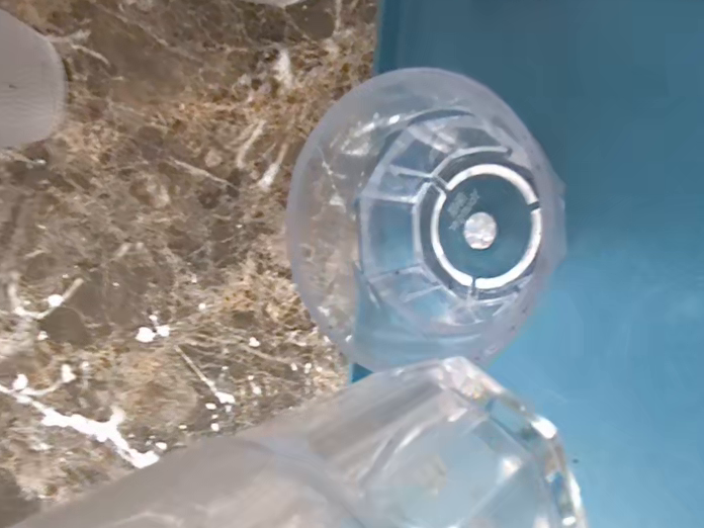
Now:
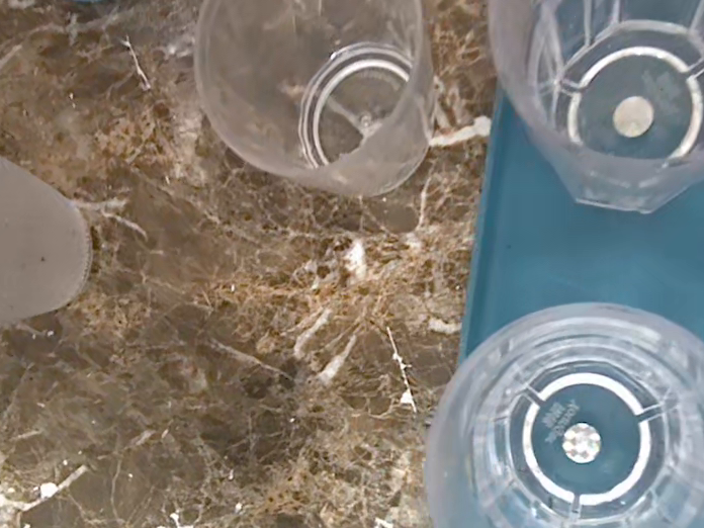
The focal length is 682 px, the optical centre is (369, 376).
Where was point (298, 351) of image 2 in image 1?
[240, 162]
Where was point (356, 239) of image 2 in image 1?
[282, 49]
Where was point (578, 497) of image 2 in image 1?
[475, 280]
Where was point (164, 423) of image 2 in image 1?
[138, 236]
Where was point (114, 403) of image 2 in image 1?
[97, 221]
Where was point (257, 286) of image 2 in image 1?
[202, 103]
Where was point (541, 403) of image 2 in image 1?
[448, 193]
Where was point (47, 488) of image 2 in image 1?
[53, 299]
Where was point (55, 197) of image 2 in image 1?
[26, 32]
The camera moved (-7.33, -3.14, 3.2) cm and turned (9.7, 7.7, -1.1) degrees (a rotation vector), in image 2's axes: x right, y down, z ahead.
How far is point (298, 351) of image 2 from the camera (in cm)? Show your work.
Same point in image 1: (240, 162)
Lens distortion: small, but non-square pixels can throw off triangulation
Depth ≈ 29.4 cm
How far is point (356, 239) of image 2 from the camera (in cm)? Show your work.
Same point in image 1: (282, 49)
Lens distortion: small, but non-square pixels can throw off triangulation
Depth ≈ 28.5 cm
